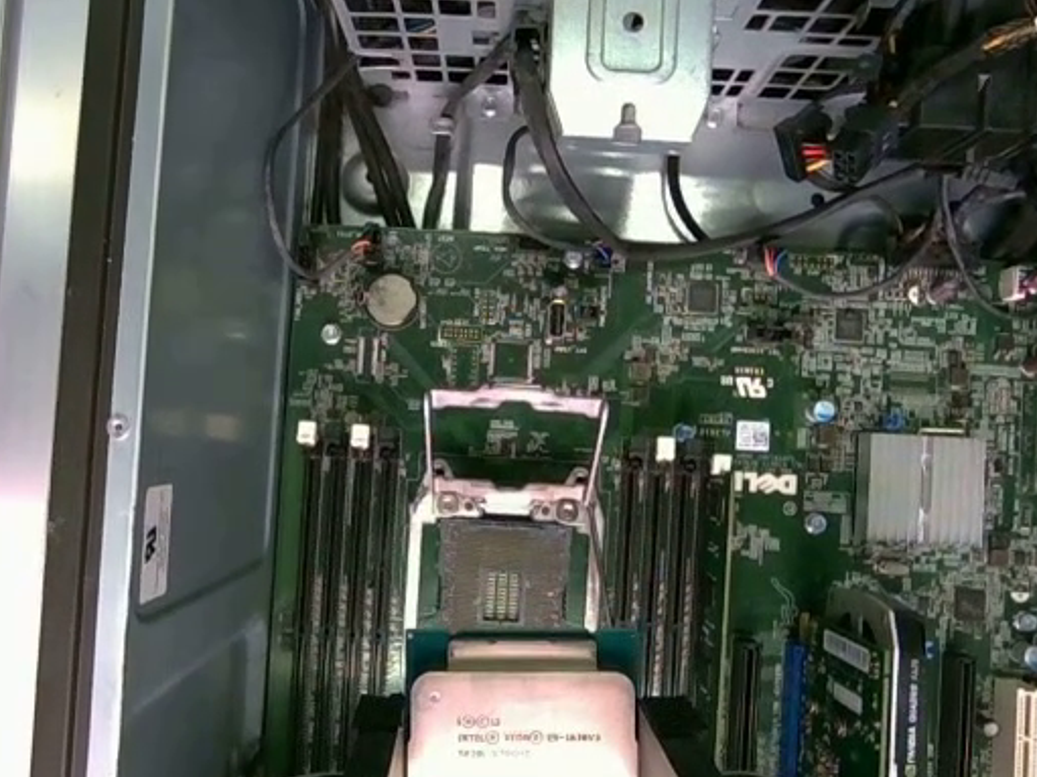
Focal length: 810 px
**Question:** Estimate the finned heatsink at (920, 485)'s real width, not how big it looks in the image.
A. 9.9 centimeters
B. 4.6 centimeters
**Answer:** B

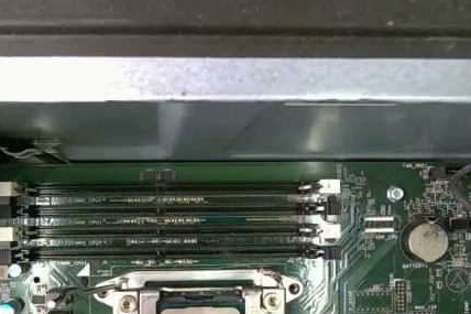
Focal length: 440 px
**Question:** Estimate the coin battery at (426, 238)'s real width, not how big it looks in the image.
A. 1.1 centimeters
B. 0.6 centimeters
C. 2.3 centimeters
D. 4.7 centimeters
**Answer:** C

